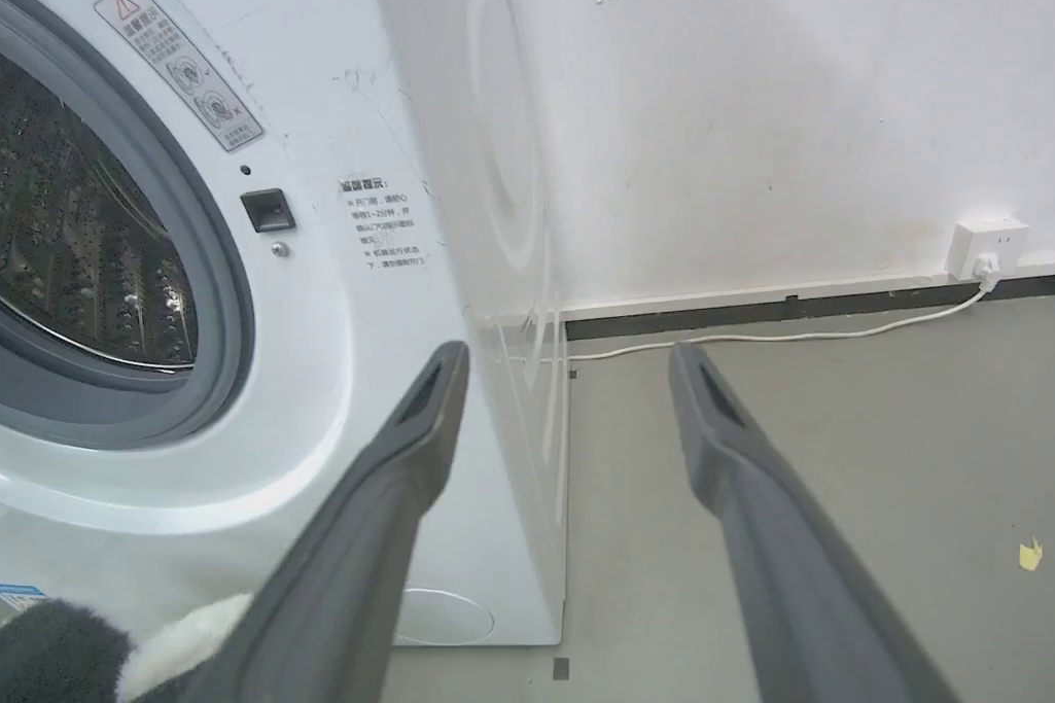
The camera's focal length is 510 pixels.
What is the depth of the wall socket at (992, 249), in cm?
76.5
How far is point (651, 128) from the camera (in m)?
0.723
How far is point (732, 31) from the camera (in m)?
0.653
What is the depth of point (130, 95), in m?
0.238
